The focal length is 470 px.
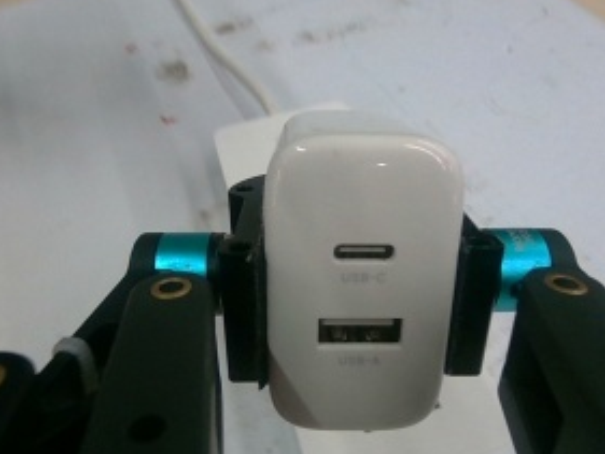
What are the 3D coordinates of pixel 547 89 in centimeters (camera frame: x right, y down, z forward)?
(18.1, -10.1, 34.5)

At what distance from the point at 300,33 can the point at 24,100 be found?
0.226 meters

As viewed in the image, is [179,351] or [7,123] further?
[7,123]

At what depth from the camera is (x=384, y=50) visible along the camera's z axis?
379 mm

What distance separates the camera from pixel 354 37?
39.1 cm

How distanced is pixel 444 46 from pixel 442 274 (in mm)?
345

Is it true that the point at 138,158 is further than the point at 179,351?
Yes

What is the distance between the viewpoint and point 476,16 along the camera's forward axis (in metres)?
0.403

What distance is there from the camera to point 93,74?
0.377m

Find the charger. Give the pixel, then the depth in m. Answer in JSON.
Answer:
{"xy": [364, 282], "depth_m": 0.084}

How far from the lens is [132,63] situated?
15.11 inches

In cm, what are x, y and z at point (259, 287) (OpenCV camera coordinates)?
(-0.8, 1.1, 8.4)

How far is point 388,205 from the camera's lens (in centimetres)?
8.1

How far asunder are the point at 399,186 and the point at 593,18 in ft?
1.391

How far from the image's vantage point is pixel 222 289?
8.3cm

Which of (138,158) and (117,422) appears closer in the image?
(117,422)

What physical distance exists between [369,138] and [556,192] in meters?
0.257

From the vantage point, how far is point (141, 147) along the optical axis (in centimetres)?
32.7
